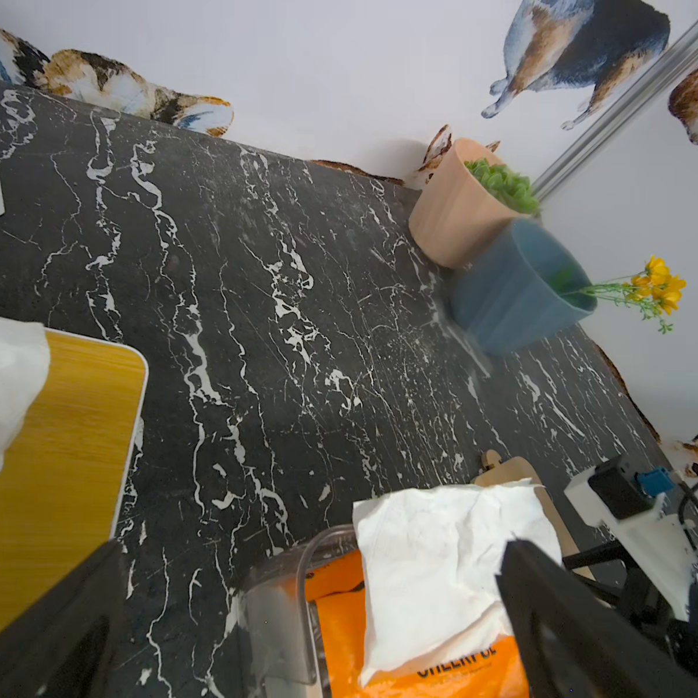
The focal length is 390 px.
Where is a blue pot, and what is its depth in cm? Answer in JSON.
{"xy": [512, 301], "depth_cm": 44.2}
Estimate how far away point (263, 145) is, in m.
0.542
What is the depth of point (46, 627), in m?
0.067
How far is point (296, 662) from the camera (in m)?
0.177
